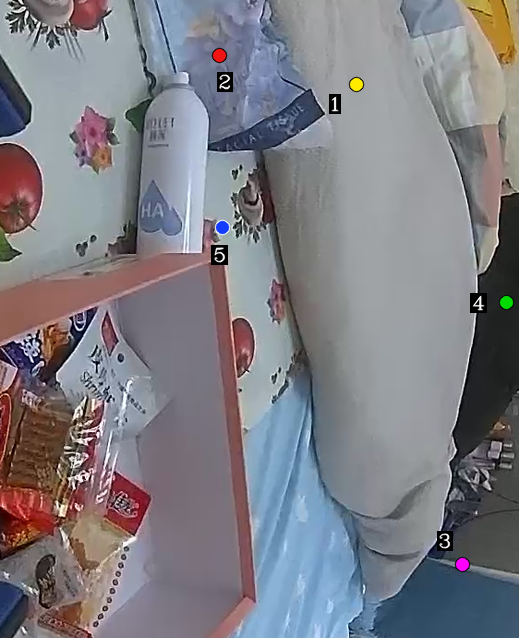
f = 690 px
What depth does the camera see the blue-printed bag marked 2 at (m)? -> 0.626 meters.
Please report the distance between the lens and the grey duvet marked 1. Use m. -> 0.827 meters.
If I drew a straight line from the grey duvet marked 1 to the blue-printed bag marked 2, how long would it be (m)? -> 0.259 meters.
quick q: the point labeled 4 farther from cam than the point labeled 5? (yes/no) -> Yes.
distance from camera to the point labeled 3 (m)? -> 2.057 meters.
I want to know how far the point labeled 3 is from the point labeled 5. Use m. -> 1.728 meters.
